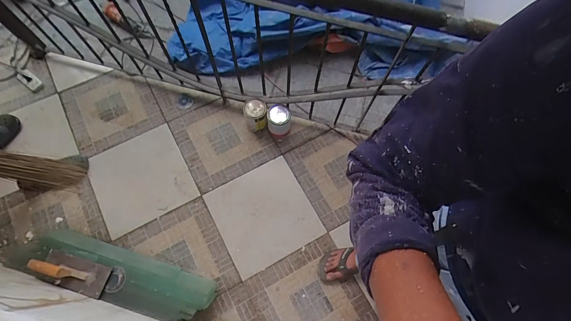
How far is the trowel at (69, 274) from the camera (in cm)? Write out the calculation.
Endpoints: (28, 260), (104, 287)
Real span ≈ 27.9 cm
Span in pixels = √((104 - 28)² + (287 - 260)²) = 81 px
Focal length ≈ 310 px
Distance from the camera = focal length · real span / span in pixels = 310 · 27.9 / 81 = 106.8 cm
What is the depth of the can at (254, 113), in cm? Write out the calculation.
Endpoints: (254, 99), (254, 132)
Real span ≈ 14.9 cm
Span in pixels = 132 - 99 = 33 px
Distance from the camera = focal length · real span / span in pixels = 310 · 14.9 / 33 = 140.0 cm
